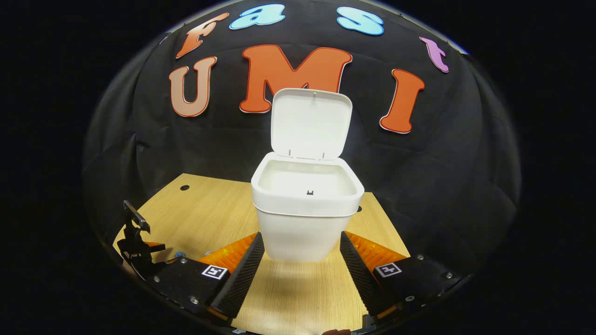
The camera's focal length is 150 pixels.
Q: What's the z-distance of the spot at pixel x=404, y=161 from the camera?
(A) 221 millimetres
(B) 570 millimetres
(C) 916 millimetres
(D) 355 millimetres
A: B
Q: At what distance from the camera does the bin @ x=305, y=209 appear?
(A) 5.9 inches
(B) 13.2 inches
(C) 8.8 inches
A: C
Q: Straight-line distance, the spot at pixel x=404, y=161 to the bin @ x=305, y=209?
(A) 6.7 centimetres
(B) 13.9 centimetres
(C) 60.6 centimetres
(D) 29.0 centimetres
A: C
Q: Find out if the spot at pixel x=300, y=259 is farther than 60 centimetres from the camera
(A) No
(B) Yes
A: A
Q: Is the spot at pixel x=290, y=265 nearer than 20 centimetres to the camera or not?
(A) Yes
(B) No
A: B
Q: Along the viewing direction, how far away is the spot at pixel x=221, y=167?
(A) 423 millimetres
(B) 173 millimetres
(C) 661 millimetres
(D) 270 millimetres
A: C
